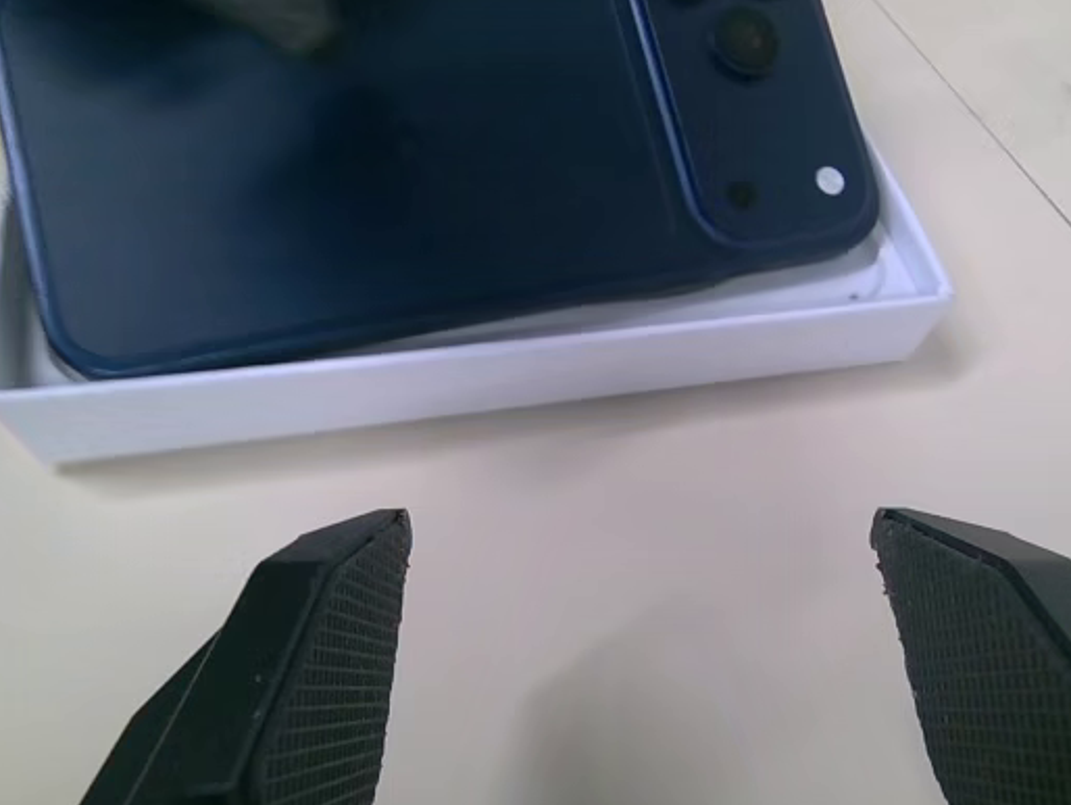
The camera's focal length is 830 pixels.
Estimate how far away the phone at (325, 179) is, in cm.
15.7
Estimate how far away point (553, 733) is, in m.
0.125
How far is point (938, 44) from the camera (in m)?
0.231
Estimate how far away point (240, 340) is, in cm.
14.0
